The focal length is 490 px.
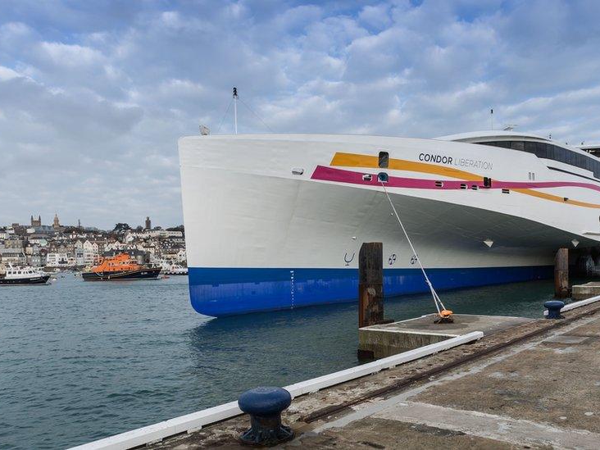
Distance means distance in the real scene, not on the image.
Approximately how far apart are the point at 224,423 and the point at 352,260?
632 inches

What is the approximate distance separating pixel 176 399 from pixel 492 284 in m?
23.1

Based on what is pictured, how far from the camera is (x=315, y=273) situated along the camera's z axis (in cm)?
2007

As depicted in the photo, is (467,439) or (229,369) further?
(229,369)

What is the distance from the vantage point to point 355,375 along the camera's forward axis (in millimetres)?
6699

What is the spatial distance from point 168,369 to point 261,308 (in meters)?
6.30

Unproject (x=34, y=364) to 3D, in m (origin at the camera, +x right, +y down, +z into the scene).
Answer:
(-8.11, 4.28, 15.60)

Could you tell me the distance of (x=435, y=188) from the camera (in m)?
19.5

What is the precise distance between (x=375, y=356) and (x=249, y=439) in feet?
22.8

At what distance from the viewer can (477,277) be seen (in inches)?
1069

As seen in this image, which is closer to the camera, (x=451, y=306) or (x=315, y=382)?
(x=315, y=382)

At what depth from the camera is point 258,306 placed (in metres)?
19.2

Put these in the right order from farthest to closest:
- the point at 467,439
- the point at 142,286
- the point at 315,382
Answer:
the point at 142,286 → the point at 315,382 → the point at 467,439

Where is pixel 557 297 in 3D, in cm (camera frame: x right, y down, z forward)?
(1274, 361, 2317)

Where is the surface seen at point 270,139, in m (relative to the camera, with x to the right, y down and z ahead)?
(-1.05, -3.06, 17.61)

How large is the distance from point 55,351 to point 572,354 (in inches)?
649

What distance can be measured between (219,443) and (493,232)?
22.0 meters

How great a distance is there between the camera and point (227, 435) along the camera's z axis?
15.5ft

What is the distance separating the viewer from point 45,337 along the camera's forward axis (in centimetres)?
2130

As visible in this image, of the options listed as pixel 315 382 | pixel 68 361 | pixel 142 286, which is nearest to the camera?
pixel 315 382

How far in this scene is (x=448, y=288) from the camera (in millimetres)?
25244

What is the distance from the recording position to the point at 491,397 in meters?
5.61

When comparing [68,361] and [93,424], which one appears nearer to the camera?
[93,424]
